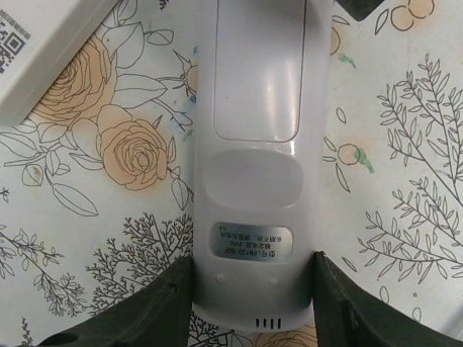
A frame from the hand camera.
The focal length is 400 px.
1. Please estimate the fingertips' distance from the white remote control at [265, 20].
I'd put it at 8.4 cm.
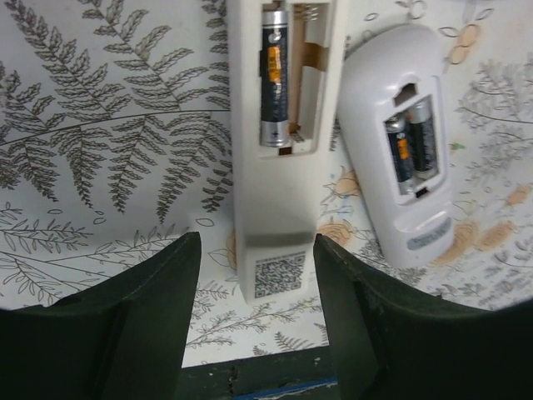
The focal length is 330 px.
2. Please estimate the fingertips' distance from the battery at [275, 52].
I'd put it at 8.1 cm.
